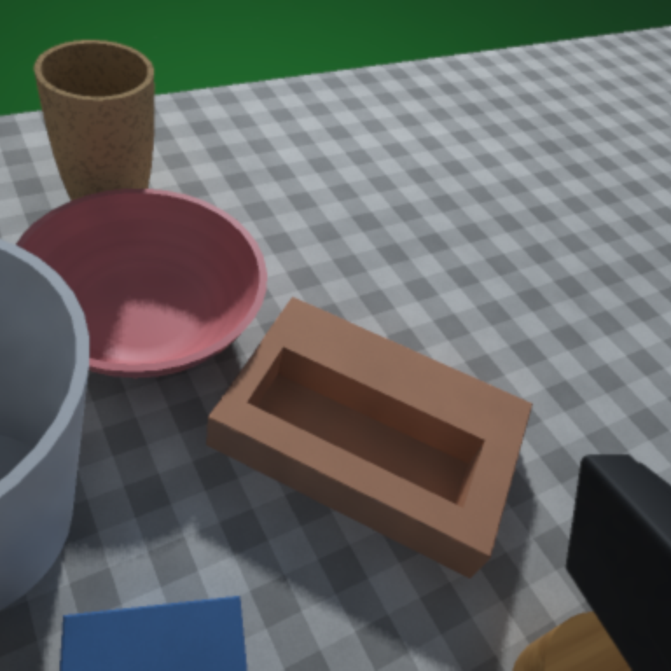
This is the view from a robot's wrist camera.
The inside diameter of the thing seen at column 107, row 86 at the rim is 4.1 centimeters.
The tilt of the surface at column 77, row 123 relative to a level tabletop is 89°.
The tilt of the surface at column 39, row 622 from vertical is 90°.
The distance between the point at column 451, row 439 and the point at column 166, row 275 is 13.5 centimeters.
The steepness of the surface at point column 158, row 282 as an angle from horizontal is 0°.
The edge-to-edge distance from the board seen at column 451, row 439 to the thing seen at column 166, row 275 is 0.8 centimeters.
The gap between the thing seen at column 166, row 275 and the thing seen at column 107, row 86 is 0.5 centimeters.
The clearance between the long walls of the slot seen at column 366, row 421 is 2.9 centimeters.
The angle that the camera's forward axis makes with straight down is 41°.
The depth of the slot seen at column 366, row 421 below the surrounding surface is 1.7 centimeters.
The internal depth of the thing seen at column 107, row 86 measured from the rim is 6.0 centimeters.
